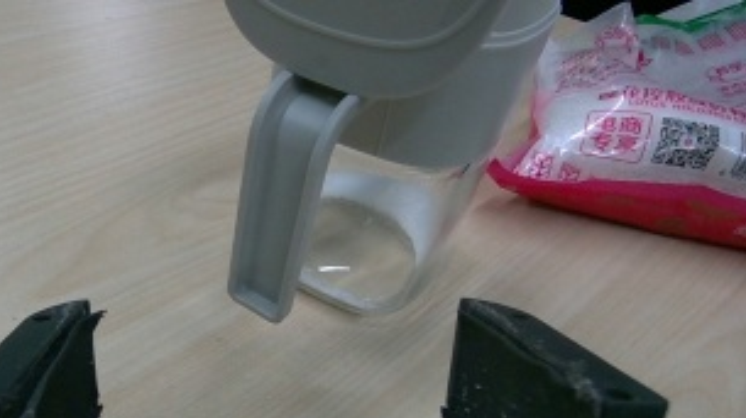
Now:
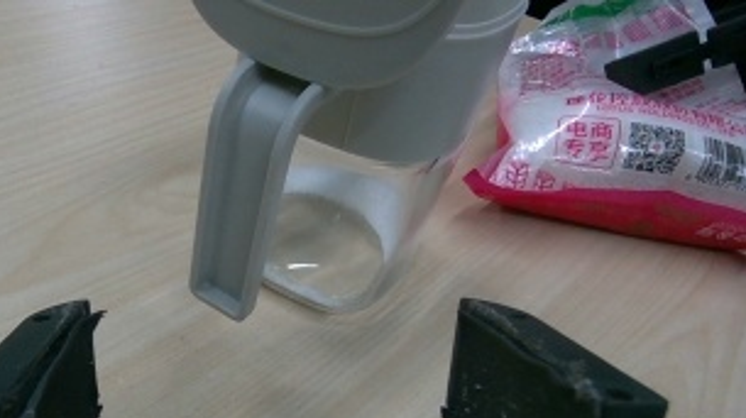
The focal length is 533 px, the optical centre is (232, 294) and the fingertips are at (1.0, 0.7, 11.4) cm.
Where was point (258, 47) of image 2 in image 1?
[296, 60]
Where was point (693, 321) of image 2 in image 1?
[734, 323]
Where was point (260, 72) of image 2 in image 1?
[298, 84]
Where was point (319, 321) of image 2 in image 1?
[352, 323]
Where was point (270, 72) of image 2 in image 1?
[307, 84]
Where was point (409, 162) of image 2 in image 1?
[441, 167]
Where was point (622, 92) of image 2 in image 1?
[657, 88]
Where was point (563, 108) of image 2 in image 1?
[595, 103]
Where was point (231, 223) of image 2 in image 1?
[269, 229]
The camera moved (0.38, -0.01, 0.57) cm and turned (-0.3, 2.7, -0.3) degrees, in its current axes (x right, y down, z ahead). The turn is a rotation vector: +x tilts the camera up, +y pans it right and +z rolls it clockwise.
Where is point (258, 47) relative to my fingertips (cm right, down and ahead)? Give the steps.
Same point in image 1: (296, 60)
Lens distortion: small
With the camera's turn undone = (296, 60) rotated by (0.3, -2.7, 0.3) degrees = (272, 58)
Shift in x = 272 - 258 = 14 px
Pixels from centre = 272 - 232 = 40 px
Depth = (focal length * move right - pixels from centre * move ahead) / shift = (533 * 0.38 - 40 * 0.57) / 14 = (202.54 - 22.8) / 14 = 179.74 / 14 = 12.8 cm
Right of the camera = (x - centre x) * depth / focal length = (258 - 232) * 12.8 / 533 = 0.6 cm
Down from the camera = (y - centre y) * depth / focal length = (47 - 294) * 12.8 / 533 = -5.9 cm
Offset = (right, down, depth) - fingertips = (0.6, -5.9, 12.8) - (1.0, 0.7, 11.4) = (-0.4, -6.6, 1.4) cm
Would the fingertips close on that exact spot? no
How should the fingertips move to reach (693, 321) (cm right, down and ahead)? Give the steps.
Same point in image 1: (734, 323)
Lens distortion: small
With the camera's turn undone = (734, 323) rotated by (0.3, -2.7, 0.3) degrees = (688, 322)
Shift in x = 688 - 693 = -5 px, too small to triangulate
Estimated depth ~ 22.0 cm
Right of the camera ~ 19.2 cm
Down from the camera ~ 1.1 cm
Offset = (right, down, depth) - fingertips = (19.2, 1.1, 22.0) - (1.0, 0.7, 11.4) = (18.2, 0.4, 10.6) cm
Would the fingertips close on that exact spot? no
